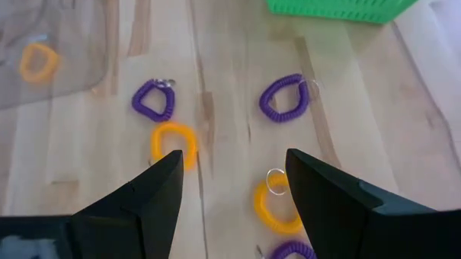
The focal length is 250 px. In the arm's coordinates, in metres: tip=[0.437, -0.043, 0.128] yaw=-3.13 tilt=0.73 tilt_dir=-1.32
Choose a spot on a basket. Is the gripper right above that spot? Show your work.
Basket: at (366, 3)
Spot straight below the gripper: (256, 187)
Gap right in the picture ≈ 0.115 m
Gap up in the picture ≈ 0.164 m
Picture right, in the arm's axes = (cos(yaw), sin(yaw)) = (cos(-3.13), sin(-3.13)) = (-1.000, -0.012)
Picture up, in the arm's axes = (-sin(yaw), cos(yaw)) = (0.012, -1.000)
Move = gap right · picture right + gap up · picture up = 0.115 · (-1.000, -0.012) + 0.164 · (0.012, -1.000) = (-0.113, -0.165) m
Goal = tip + move = (0.437, -0.043) + (-0.113, -0.165) = (0.324, -0.208) m
Length of the move = √((-0.113)² + (-0.165)²) = 0.200 m
Lined up (within 0.02 m)? 0.200 ≥ 0.02, so no
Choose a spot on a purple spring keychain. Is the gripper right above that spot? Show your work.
Purple spring keychain: at (292, 79)
Spot straight below the gripper: (256, 187)
Gap right in the picture ≈ 0.042 m
Gap up in the picture ≈ 0.106 m
Picture right, in the arm's axes = (cos(yaw), sin(yaw)) = (cos(-3.13), sin(-3.13)) = (-1.000, -0.012)
Picture up, in the arm's axes = (-sin(yaw), cos(yaw)) = (0.012, -1.000)
Move = gap right · picture right + gap up · picture up = 0.042 · (-1.000, -0.012) + 0.106 · (0.012, -1.000) = (-0.041, -0.107) m
Goal = tip + move = (0.437, -0.043) + (-0.041, -0.107) = (0.396, -0.150) m
Length of the move = √((-0.041)² + (-0.107)²) = 0.115 m
Lined up (within 0.02 m)? 0.115 ≥ 0.02, so no
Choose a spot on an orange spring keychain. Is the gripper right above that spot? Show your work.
Orange spring keychain: at (276, 179)
Spot straight below the gripper: (256, 187)
Gap right in the picture ≈ 0.019 m
Gap up in the picture ≈ 0.006 m
Picture right, in the arm's axes = (cos(yaw), sin(yaw)) = (cos(-3.13), sin(-3.13)) = (-1.000, -0.012)
Picture up, in the arm's axes = (-sin(yaw), cos(yaw)) = (0.012, -1.000)
Move = gap right · picture right + gap up · picture up = 0.019 · (-1.000, -0.012) + 0.006 · (0.012, -1.000) = (-0.019, -0.006) m
Goal = tip + move = (0.437, -0.043) + (-0.019, -0.006) = (0.418, -0.049) m
Length of the move = √((-0.019)² + (-0.006)²) = 0.01992 m
Lined up (within 0.02 m)? 0.01992 < 0.02, so yes
